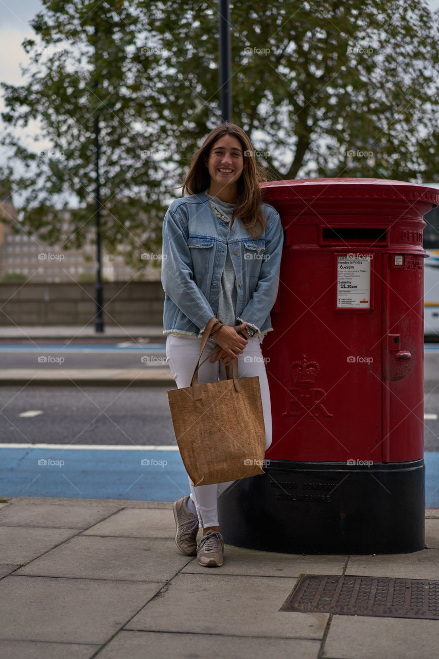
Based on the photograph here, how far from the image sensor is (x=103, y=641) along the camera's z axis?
262 centimetres

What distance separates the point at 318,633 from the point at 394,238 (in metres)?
1.86

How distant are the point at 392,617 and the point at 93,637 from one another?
109 cm

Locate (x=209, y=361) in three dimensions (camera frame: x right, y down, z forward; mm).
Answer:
(-46, 145, 3449)

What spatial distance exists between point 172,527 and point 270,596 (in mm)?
1196

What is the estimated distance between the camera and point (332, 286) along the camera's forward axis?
363cm

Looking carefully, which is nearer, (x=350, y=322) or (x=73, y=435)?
(x=350, y=322)

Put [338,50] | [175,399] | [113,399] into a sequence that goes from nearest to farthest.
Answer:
[175,399] < [113,399] < [338,50]

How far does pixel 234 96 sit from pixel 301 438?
43.4ft

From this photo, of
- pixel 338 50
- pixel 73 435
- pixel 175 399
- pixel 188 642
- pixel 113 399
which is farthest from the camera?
pixel 338 50

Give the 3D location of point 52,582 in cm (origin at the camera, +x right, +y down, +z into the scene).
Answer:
(-70, 107, 323)

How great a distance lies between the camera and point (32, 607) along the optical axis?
9.62 feet

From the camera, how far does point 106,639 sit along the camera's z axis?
263cm

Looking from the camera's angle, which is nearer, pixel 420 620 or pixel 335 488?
pixel 420 620

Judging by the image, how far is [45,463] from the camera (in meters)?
6.43

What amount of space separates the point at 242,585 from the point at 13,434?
196 inches

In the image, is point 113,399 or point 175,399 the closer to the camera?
point 175,399

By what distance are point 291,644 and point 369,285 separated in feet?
5.62

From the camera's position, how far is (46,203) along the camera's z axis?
21.0m

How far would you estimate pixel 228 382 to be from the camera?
10.9ft

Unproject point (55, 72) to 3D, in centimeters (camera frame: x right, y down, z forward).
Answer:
(-373, -582, 1734)

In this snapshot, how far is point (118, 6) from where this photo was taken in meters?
15.5

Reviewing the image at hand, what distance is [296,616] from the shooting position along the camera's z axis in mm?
2838
